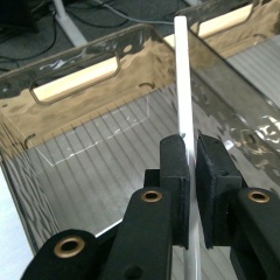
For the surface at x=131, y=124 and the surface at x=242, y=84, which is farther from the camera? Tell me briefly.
The surface at x=131, y=124, by depth.
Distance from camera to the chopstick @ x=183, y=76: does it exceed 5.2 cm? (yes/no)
yes
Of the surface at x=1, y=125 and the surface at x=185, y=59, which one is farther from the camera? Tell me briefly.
The farther one is the surface at x=1, y=125.
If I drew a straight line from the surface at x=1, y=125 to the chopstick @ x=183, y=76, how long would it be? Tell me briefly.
Somewhere around 17 cm.
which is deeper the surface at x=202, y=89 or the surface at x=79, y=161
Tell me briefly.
That's the surface at x=79, y=161.
